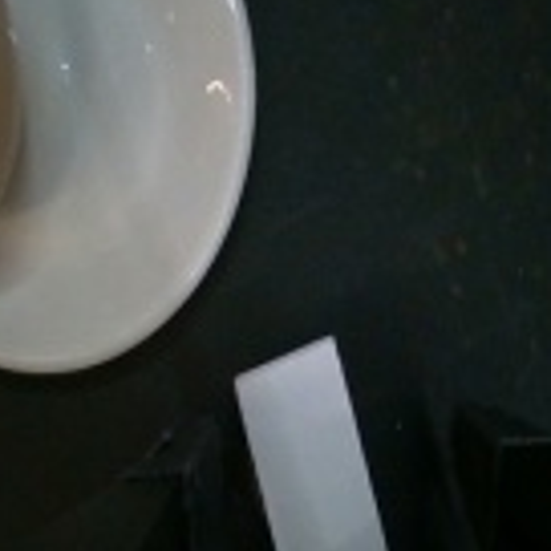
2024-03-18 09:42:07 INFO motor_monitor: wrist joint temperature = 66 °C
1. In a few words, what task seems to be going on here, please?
Picking up or placing a white oblong item
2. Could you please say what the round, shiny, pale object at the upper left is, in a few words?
A white plate or saucer
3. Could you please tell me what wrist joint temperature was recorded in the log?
The recorded wrist joint temperature was 66 °C.
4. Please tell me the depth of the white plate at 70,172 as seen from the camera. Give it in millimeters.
165 mm.
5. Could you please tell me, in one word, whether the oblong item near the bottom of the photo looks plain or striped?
Plain
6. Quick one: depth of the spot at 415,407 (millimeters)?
157 mm.
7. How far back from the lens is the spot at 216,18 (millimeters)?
164 mm.
